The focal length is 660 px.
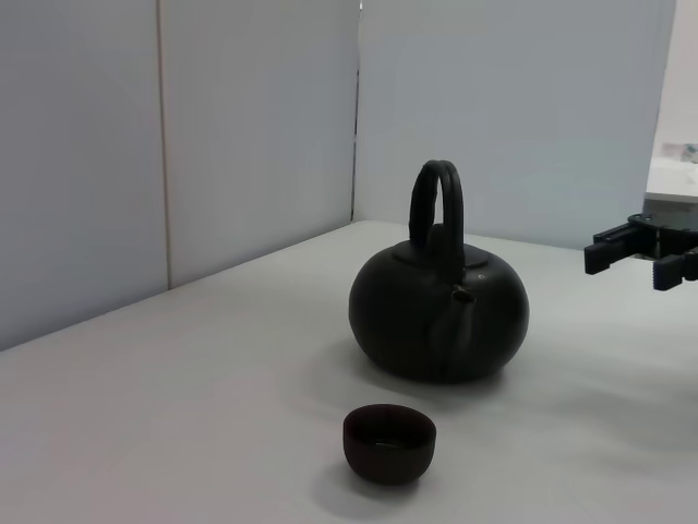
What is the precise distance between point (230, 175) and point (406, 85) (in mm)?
328

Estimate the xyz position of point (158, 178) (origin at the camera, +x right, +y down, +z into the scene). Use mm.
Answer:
(-175, -82, 637)

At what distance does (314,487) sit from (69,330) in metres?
0.30

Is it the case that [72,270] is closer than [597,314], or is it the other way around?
[72,270]

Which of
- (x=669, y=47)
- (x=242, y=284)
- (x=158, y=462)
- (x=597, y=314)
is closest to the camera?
(x=158, y=462)

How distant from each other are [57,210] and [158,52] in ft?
0.57

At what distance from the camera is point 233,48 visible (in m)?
0.70

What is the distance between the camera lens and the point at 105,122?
0.57 m

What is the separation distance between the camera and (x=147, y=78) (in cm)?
60.2

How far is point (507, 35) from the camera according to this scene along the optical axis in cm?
85.6

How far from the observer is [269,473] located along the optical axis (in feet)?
1.22

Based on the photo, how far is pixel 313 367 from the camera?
0.51 m

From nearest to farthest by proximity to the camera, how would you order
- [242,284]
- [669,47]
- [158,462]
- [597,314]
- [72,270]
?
[158,462]
[72,270]
[597,314]
[242,284]
[669,47]

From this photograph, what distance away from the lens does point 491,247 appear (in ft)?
2.88

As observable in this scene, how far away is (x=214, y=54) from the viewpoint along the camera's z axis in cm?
67.5

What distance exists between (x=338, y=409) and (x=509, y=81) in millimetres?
586

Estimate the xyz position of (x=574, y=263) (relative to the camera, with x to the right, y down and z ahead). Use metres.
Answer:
(0.280, -0.001, 0.806)

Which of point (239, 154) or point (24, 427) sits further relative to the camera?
point (239, 154)

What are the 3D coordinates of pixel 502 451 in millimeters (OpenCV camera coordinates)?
(96, 111, 399)

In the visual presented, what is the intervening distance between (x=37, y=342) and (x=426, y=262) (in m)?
0.32

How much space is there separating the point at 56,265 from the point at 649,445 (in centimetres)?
45.9

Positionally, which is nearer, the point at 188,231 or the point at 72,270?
the point at 72,270

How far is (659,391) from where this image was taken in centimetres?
48.1
